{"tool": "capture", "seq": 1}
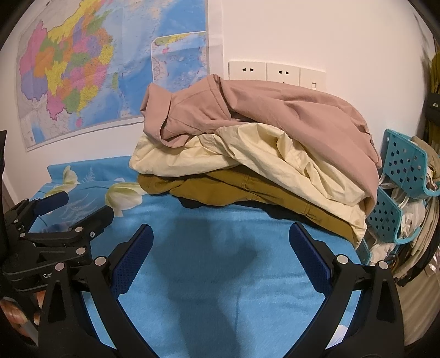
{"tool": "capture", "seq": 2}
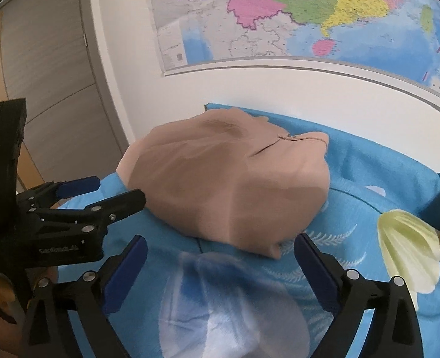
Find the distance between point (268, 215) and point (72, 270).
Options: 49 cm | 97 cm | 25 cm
25 cm
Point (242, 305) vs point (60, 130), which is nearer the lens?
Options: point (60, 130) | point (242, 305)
point (242, 305)
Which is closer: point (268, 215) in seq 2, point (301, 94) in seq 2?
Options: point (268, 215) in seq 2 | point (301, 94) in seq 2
point (268, 215) in seq 2
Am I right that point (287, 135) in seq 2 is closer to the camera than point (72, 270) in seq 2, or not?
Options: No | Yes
No
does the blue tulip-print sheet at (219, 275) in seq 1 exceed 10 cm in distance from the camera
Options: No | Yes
Yes
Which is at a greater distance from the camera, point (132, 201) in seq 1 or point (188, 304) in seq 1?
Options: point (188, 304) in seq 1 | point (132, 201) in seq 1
point (132, 201) in seq 1
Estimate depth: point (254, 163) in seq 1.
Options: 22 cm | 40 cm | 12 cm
22 cm
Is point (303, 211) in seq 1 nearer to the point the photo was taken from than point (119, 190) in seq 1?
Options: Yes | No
Yes
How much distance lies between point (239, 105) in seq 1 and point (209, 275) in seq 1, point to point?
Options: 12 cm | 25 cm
25 cm
